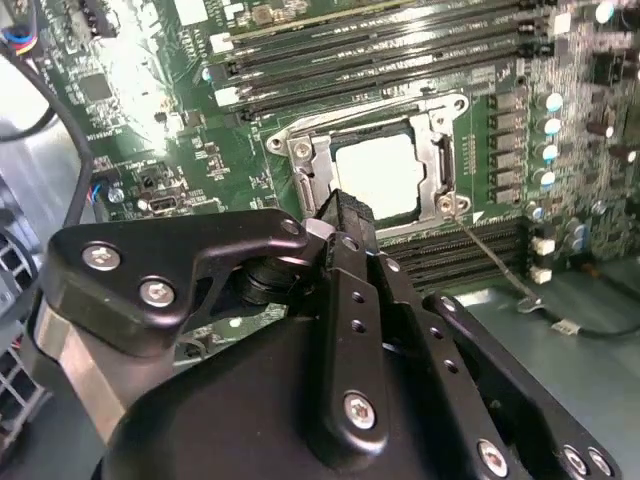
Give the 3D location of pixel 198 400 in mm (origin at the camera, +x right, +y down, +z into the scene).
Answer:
(-19, 25, 61)

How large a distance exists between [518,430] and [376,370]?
46 millimetres

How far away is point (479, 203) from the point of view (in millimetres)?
227

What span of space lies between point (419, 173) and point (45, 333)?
0.589 feet

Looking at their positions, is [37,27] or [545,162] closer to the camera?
[37,27]

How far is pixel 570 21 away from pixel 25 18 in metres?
0.235

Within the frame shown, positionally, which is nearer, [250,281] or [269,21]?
[250,281]

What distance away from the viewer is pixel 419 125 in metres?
0.197

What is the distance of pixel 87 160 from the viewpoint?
18.2 cm

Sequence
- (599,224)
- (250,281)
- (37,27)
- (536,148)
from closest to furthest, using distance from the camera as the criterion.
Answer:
1. (250,281)
2. (37,27)
3. (536,148)
4. (599,224)

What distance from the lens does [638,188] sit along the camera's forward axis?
231 mm

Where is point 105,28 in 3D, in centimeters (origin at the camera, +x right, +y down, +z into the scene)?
(-9.4, -9.2, 17.3)

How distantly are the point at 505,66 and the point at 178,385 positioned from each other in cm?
20.5

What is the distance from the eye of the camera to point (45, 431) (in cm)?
22.6

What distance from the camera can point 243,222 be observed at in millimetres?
107

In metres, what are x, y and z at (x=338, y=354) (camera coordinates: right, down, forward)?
(0.004, 0.022, 0.074)

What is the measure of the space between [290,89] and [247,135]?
0.103ft

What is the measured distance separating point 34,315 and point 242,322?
183 millimetres

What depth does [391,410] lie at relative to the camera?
0.077 m

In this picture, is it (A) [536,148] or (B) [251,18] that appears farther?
(A) [536,148]

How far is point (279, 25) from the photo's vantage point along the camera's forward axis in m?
0.177

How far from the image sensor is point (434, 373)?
0.082m

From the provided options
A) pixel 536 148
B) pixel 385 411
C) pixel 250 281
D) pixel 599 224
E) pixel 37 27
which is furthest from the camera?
pixel 599 224
